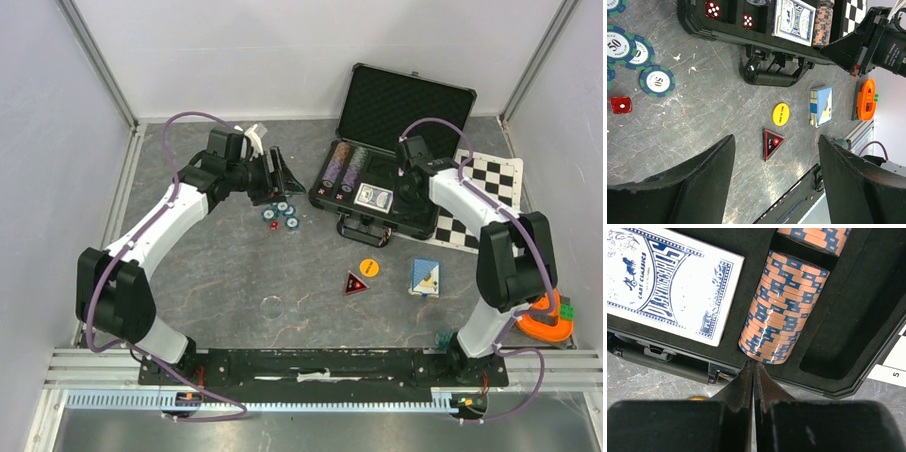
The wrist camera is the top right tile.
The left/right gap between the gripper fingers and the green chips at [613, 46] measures 7 inches left.
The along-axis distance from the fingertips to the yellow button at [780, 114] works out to 7 inches.
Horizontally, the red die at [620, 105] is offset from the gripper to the left.
